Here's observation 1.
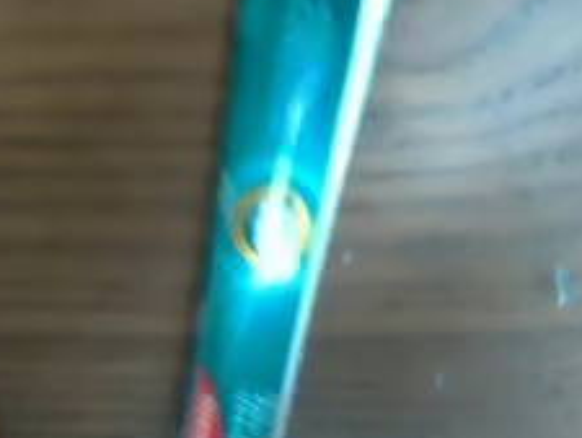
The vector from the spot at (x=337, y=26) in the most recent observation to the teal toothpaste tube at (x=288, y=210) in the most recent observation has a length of 3.6 centimeters.
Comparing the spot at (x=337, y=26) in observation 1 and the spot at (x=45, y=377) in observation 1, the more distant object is the spot at (x=45, y=377) in observation 1.
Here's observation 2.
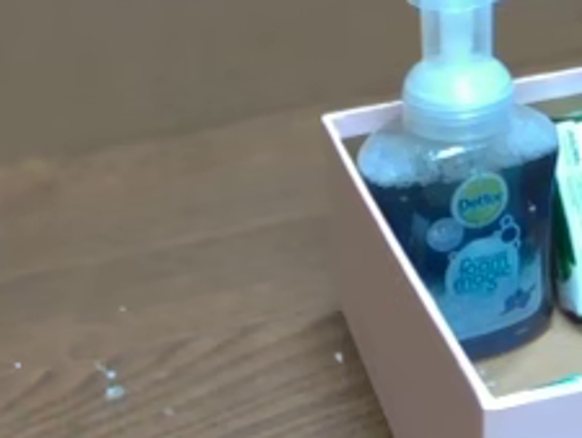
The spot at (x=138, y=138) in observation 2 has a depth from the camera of 61.9 centimeters.
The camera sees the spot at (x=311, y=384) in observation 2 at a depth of 36.7 centimeters.
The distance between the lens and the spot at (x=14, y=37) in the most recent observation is 56.9 centimeters.
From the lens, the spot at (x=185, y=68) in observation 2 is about 60.3 centimeters away.
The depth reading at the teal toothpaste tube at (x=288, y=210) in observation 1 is 16.1 centimeters.
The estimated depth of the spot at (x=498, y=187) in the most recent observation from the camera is 32.1 centimeters.
